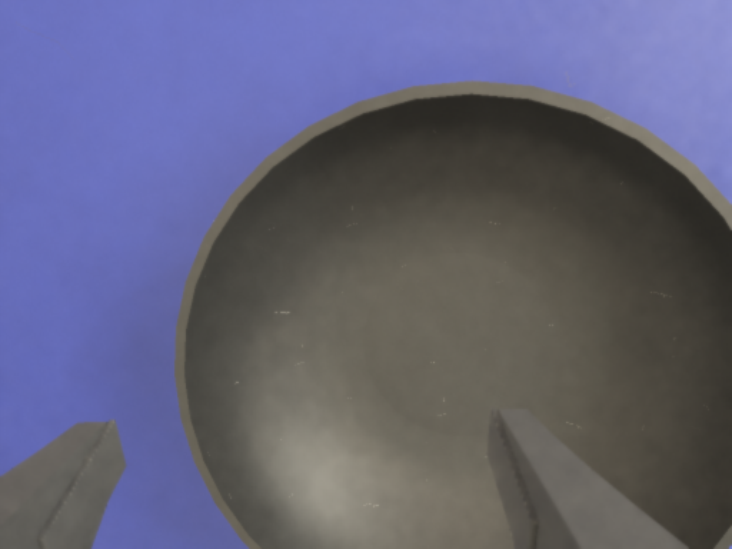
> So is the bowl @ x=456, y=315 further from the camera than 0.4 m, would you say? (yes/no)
no
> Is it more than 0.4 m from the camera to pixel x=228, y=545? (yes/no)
no
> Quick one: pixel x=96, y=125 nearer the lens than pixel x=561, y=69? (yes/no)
no
